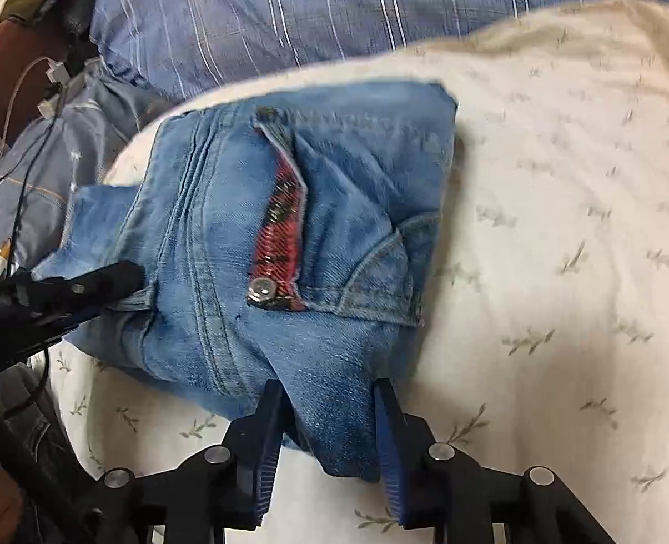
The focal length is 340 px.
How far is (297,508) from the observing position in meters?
0.150

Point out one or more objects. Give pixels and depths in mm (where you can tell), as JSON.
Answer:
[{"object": "jeans", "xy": [297, 231]}, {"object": "white pillow", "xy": [569, 253], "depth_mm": 172}]

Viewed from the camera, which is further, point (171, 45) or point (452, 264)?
point (171, 45)

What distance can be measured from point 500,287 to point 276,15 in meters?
0.450

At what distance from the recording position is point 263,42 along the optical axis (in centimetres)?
40.6

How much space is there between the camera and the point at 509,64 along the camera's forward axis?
0.993ft

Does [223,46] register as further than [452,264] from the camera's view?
Yes

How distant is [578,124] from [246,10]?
17.59 inches

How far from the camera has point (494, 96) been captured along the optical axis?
0.903ft

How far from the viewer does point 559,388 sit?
140 mm

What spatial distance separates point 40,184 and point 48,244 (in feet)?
0.381

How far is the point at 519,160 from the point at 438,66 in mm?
181

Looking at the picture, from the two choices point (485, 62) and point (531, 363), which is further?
point (485, 62)

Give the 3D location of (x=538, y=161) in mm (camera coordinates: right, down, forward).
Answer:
(155, -87, 219)

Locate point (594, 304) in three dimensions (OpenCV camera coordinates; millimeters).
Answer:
(149, 15, 154)

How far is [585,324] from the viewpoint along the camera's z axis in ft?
0.495

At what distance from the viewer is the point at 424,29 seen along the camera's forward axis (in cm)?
32.8

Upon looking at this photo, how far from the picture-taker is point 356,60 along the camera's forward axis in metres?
0.383
